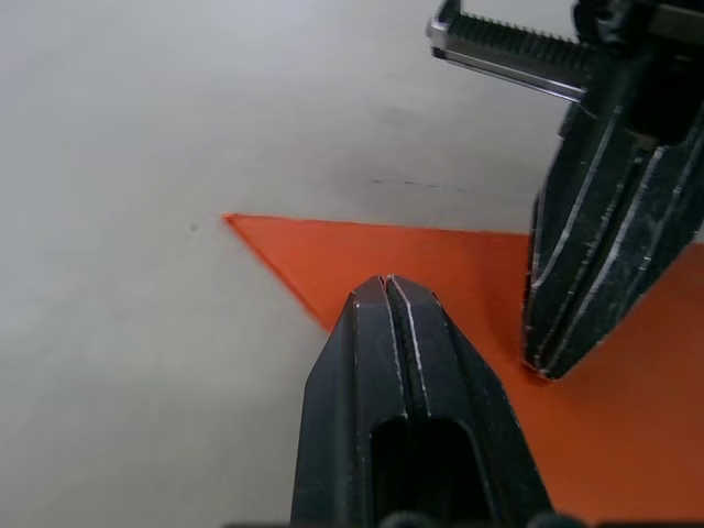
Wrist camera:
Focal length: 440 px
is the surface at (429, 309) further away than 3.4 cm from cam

yes

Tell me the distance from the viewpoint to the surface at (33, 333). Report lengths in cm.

Roughly 10 cm from the viewpoint.

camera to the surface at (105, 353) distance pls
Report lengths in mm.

Around 100 mm.

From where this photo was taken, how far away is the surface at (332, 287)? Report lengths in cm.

Its depth is about 11 cm.

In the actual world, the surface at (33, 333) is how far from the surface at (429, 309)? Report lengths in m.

Estimated: 0.09 m.

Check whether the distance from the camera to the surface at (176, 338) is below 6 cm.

no

